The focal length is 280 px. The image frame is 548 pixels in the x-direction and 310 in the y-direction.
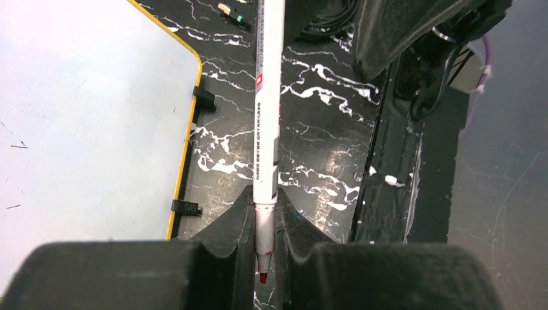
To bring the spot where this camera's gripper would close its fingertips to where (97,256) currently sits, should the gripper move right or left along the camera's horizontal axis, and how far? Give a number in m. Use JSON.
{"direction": "left", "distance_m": 0.017}

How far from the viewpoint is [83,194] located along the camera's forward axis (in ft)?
0.798

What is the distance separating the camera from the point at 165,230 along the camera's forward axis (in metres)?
0.313

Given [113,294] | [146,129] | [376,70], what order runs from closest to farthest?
[113,294] → [376,70] → [146,129]

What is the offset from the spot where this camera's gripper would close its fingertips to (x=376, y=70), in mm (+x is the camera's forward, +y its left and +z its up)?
(-41, -44, 52)

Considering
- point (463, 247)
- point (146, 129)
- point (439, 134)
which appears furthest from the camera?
point (439, 134)

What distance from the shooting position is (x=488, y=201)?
0.382m

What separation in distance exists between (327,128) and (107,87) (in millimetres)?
273

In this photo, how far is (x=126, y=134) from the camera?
0.283 m

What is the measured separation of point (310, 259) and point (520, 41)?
0.648 meters

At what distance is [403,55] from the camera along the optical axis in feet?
1.424

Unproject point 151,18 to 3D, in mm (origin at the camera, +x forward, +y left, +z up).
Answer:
(320, 136, 161)

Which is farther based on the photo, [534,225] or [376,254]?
[534,225]

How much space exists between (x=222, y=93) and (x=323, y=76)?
0.154 meters

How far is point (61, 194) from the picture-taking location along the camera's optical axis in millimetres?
229

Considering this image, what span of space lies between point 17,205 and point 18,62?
10.9 cm

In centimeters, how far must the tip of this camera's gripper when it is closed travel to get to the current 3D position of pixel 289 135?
24.6

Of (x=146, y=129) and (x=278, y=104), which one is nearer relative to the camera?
(x=278, y=104)

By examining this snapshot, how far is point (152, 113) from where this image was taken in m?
0.312

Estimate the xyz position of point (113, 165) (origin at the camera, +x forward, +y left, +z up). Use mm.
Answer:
(268, 150, -8)

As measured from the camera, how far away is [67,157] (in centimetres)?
23.5

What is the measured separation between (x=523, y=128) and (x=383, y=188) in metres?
0.255

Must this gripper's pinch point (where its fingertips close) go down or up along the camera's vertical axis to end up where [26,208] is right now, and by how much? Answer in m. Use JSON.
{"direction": "down", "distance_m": 0.021}

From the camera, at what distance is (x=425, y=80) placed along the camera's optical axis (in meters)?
0.421

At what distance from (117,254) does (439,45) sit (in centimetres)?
47.6

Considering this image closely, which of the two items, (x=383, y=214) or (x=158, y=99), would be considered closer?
(x=158, y=99)

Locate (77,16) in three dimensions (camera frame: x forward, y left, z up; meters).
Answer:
(0.250, 0.174, 0.128)
